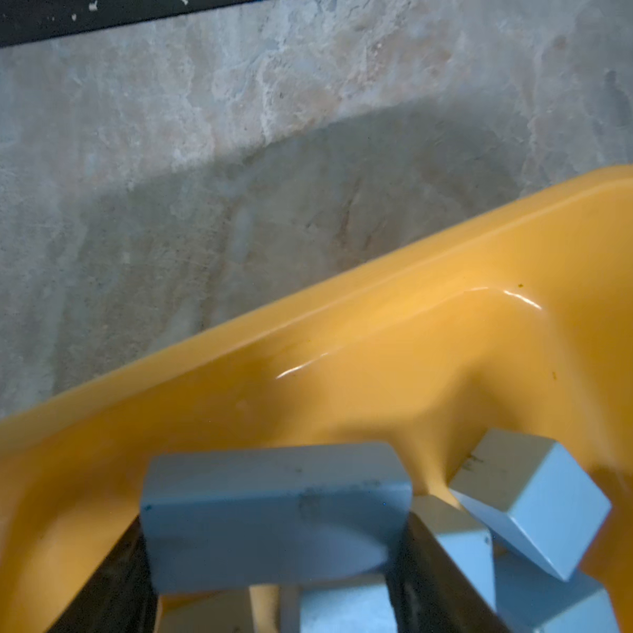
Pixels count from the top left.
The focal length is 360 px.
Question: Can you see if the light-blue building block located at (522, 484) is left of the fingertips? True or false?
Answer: False.

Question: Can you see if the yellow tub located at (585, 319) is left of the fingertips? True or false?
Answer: False.

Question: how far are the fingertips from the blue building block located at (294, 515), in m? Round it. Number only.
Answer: 0.02

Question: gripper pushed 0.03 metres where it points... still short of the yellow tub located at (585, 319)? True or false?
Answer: True.

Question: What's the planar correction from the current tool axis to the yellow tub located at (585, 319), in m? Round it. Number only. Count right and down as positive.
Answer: 0.13, -0.02

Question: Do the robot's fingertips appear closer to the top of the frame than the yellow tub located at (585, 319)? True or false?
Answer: False.

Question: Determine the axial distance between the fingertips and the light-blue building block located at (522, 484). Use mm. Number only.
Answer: 20

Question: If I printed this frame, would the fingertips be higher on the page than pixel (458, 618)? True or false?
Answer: True.

